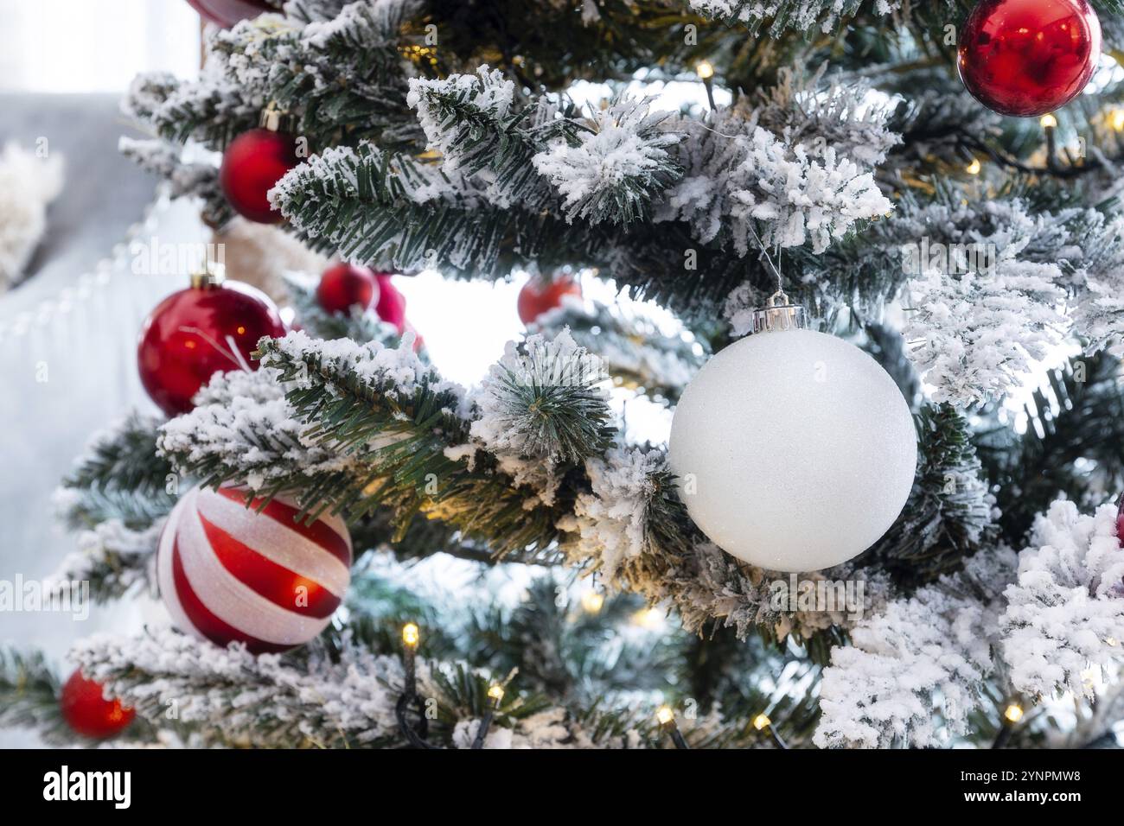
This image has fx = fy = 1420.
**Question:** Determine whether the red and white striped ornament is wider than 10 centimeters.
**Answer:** No

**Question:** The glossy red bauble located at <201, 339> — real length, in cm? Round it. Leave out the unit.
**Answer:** 7

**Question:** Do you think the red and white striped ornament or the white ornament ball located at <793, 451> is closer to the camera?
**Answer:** white ornament ball

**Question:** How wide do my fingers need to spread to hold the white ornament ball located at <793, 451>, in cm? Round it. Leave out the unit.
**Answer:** 8

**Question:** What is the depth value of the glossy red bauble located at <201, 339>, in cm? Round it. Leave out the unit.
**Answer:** 62

